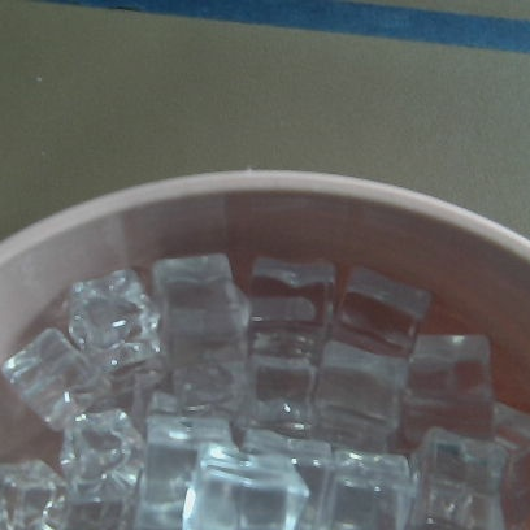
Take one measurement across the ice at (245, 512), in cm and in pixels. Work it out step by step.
True size: about 2.8 cm
Endpoints: (185, 500), (296, 523)
Apparent size = sqrt((296 - 185)^2 + (523 - 500)^2) = 113 px
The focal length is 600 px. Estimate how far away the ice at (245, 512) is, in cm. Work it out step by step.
Distance from the camera = focal length * true size / apparent size = 600 * 2.8 / 113 = 14.9 cm
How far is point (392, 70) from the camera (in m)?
0.201
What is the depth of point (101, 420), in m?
0.164
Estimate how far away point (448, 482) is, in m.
0.158
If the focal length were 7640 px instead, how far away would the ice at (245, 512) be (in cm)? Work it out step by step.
Distance from the camera = focal length * true size / apparent size = 7640 * 2.8 / 113 = 189.3 cm
